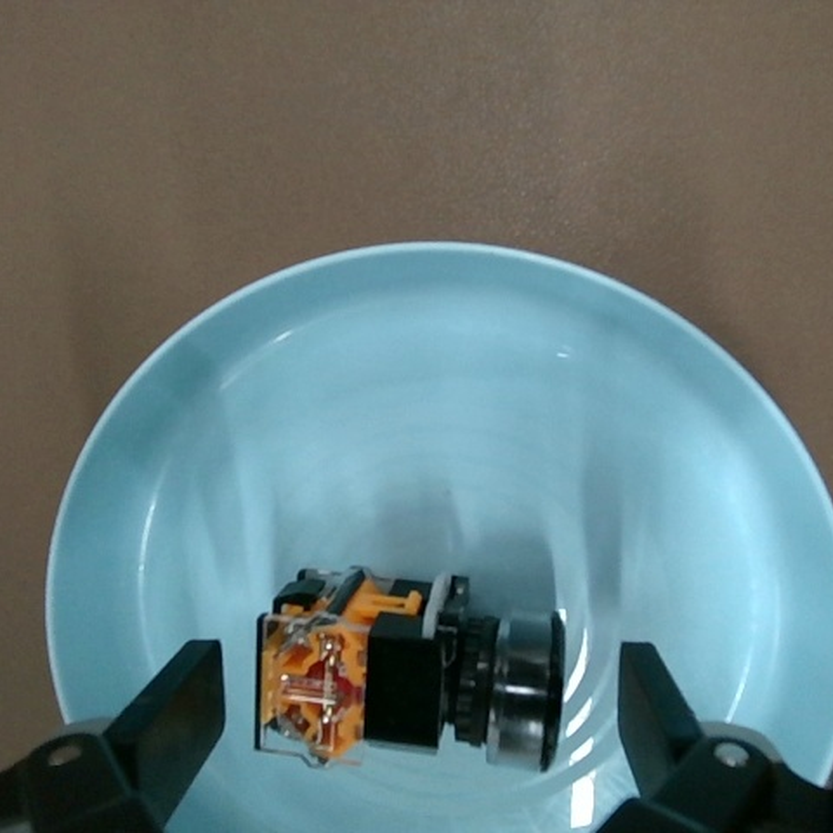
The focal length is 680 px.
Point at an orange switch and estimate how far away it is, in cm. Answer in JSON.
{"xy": [406, 681], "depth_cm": 14.5}
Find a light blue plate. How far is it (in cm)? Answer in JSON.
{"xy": [424, 382], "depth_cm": 16.7}
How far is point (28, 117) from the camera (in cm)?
16.6
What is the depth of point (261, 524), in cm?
17.5
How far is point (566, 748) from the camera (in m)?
0.179
